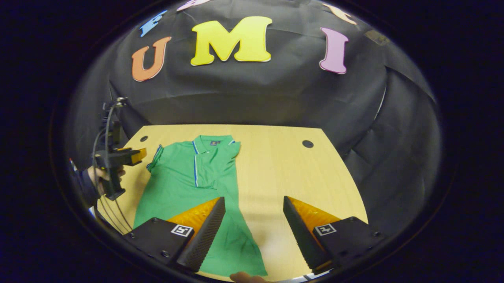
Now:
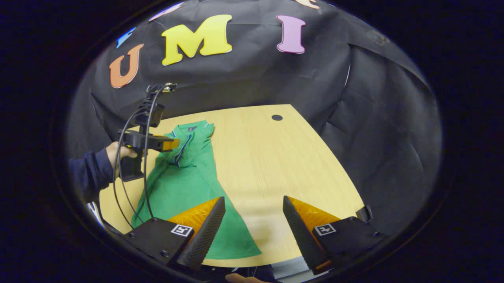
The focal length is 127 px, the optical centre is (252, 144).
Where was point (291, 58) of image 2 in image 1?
[331, 78]
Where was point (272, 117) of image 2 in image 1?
[303, 142]
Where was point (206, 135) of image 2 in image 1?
[230, 154]
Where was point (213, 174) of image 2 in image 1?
[234, 203]
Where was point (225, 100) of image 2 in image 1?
[255, 115]
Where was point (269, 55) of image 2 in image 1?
[309, 71]
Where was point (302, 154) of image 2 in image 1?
[330, 190]
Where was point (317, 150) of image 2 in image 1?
[344, 186]
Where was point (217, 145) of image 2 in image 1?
[242, 168]
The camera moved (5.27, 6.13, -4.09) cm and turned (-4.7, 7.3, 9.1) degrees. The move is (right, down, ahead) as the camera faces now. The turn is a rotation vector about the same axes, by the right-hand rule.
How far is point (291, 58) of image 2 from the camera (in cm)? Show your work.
In image 1: (331, 78)
Lens distortion: too large to triangulate
Depth by eye ≈ 48.0 cm
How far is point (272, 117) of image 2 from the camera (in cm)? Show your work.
In image 1: (303, 142)
Lens distortion: too large to triangulate
Depth by eye ≈ 60.3 cm
